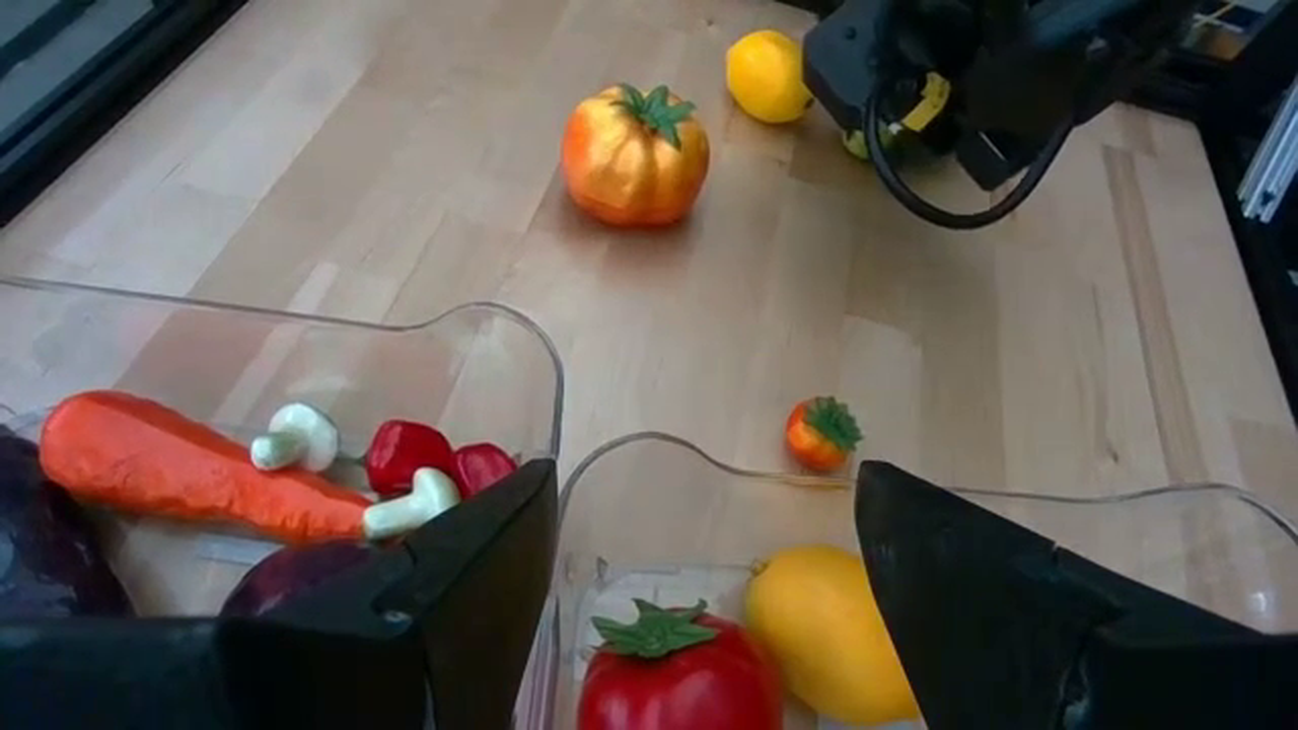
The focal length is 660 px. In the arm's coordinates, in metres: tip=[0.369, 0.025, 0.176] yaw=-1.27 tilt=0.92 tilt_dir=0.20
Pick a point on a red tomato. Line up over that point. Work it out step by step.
Red tomato: pixel (680, 670)
Going straight down, the gripper lands at: (635, 632)
Gap right in the image ≈ 0.013 m
Gap up in the image ≈ -0.012 m
Image right, in the arm's axes = (cos(yaw), sin(yaw)) = (cos(-1.27), sin(-1.27)) = (0.296, -0.955)
Image up, in the arm's axes = (-sin(yaw), cos(yaw)) = (0.955, 0.296)
Move = gap right × image right + gap up × image up = 0.013 × (0.296, -0.955) + (-0.012) × (0.955, 0.296) = (-0.008, -0.016) m
New position = tip + move = (0.369, 0.025) + (-0.008, -0.016) = (0.361, 0.009) m
Distance to move = √((-0.008)² + (-0.016)²) = 0.018 m
Already lined up (within 0.02 m)? 0.018 < 0.02, so yes
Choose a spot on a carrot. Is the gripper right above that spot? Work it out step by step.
Carrot: pixel (185, 471)
Going straight down, the gripper lands at: (635, 632)
Gap right in the image ≈ -0.170 m
Gap up in the image ≈ 0.056 m
Image right, in the arm's axes = (cos(yaw), sin(yaw)) = (cos(-1.27), sin(-1.27)) = (0.296, -0.955)
Image up, in the arm's axes = (-sin(yaw), cos(yaw)) = (0.955, 0.296)
Move = gap right × image right + gap up × image up = -0.170 × (0.296, -0.955) + 0.056 × (0.955, 0.296) = (0.003, 0.179) m
New position = tip + move = (0.369, 0.025) + (0.003, 0.179) = (0.372, 0.204) m
Distance to move = √(0.003² + 0.179²) = 0.179 m
Lined up (within 0.02 m)? 0.179 ≥ 0.02, so no
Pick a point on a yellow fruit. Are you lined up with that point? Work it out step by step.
Yellow fruit: pixel (830, 629)
Going straight down, the gripper lands at: (635, 632)
Gap right in the image ≈ 0.072 m
Gap up in the image ≈ 0.005 m
Image right, in the arm's axes = (cos(yaw), sin(yaw)) = (cos(-1.27), sin(-1.27)) = (0.296, -0.955)
Image up, in the arm's axes = (-sin(yaw), cos(yaw)) = (0.955, 0.296)
Move = gap right × image right + gap up × image up = 0.072 × (0.296, -0.955) + 0.005 × (0.955, 0.296) = (0.026, -0.067) m
New position = tip + move = (0.369, 0.025) + (0.026, -0.067) = (0.395, -0.042) m
Distance to move = √(0.026² + (-0.067)²) = 0.072 m
Lined up (within 0.02 m)? 0.072 ≥ 0.02, so no
